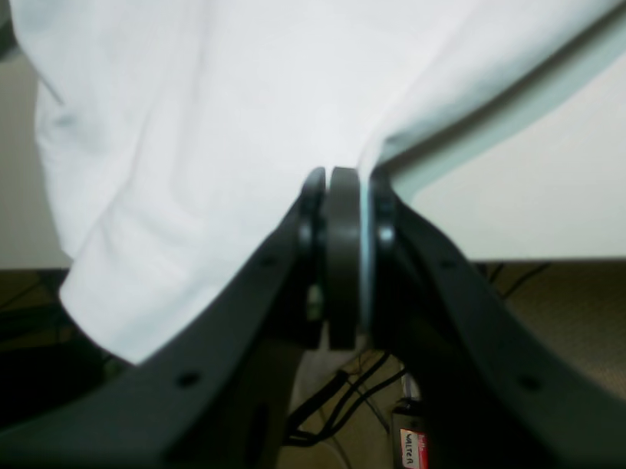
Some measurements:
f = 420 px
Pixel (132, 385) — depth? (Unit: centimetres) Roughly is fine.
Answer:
Roughly 6 cm.
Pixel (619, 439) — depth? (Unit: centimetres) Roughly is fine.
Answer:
Roughly 5 cm.
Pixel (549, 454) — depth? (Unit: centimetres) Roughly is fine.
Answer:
Roughly 4 cm.
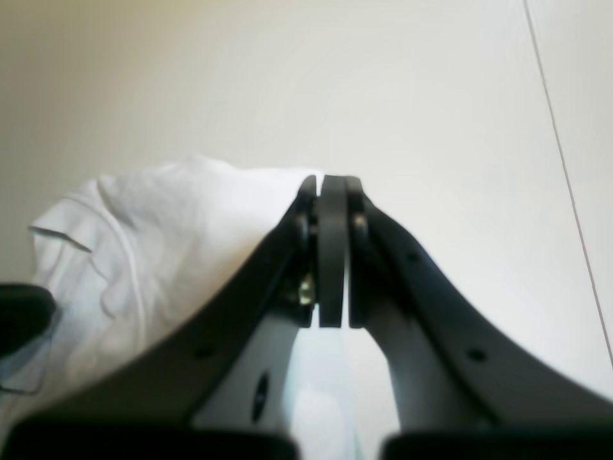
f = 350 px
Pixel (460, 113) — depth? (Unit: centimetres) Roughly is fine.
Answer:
Roughly 31 cm.
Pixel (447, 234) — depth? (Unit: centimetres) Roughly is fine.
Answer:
Roughly 28 cm.
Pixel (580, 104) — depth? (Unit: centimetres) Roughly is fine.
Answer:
Roughly 31 cm.
